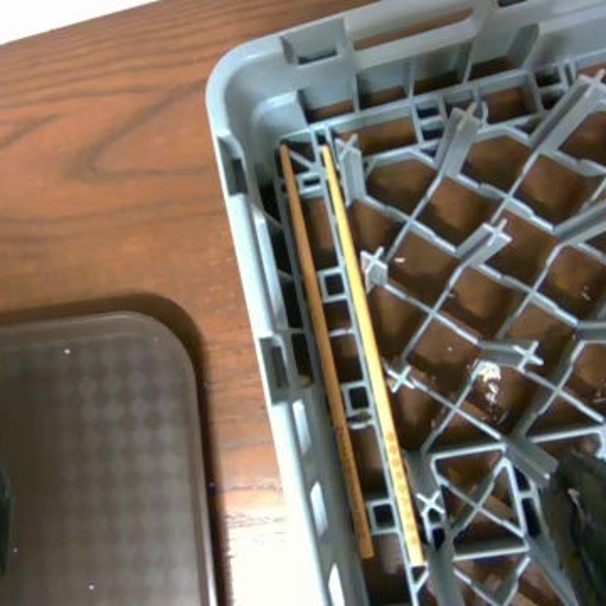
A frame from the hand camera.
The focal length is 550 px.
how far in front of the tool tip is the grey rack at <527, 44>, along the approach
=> about 24 centimeters
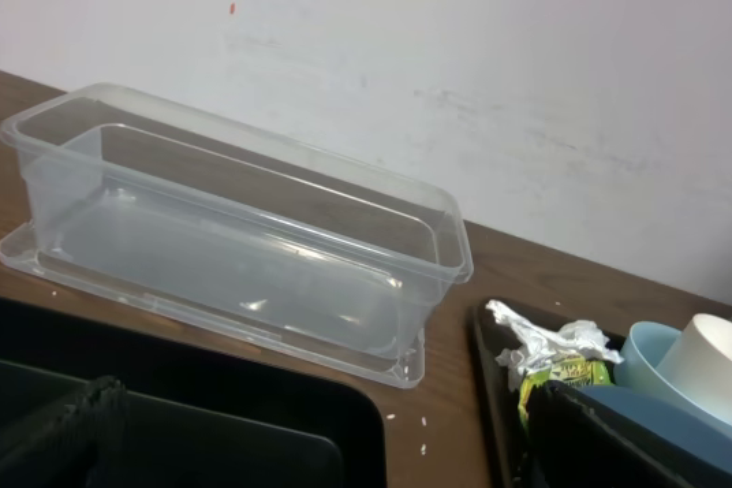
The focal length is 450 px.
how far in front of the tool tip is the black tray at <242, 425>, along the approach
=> about 12 centimeters
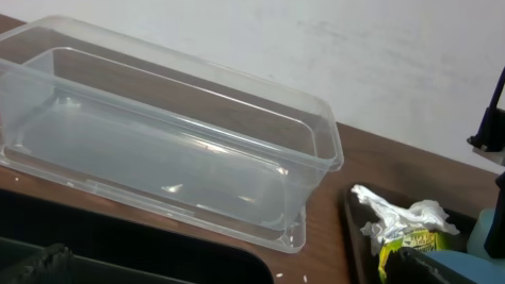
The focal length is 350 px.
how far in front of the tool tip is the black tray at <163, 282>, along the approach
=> about 12 centimeters
